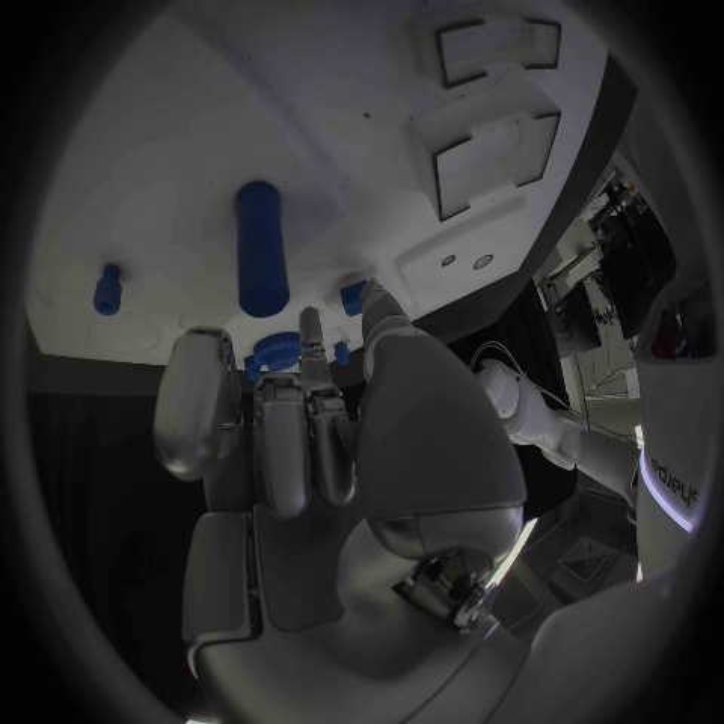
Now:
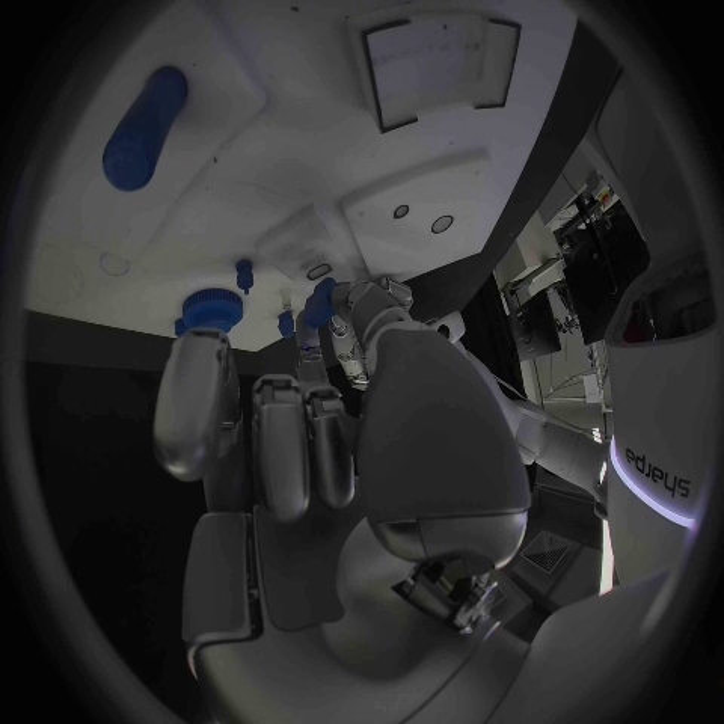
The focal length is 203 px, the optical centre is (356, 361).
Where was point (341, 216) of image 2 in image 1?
[398, 271]
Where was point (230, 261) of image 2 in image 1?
[297, 310]
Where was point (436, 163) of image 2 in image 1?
[479, 219]
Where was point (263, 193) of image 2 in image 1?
[333, 262]
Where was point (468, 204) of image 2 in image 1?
[506, 243]
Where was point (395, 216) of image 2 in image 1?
[443, 264]
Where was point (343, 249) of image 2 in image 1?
[397, 294]
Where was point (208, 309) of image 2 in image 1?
[277, 350]
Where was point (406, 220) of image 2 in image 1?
[452, 265]
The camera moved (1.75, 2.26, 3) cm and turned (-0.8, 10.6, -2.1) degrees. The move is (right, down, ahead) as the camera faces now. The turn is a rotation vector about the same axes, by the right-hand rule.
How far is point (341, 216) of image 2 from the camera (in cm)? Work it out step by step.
In image 1: (398, 271)
Lens distortion: too large to triangulate
Depth by eye ≈ 13.7 cm
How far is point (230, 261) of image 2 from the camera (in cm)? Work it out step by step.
In image 1: (297, 310)
Lens distortion: too large to triangulate
Depth by eye ≈ 13.6 cm
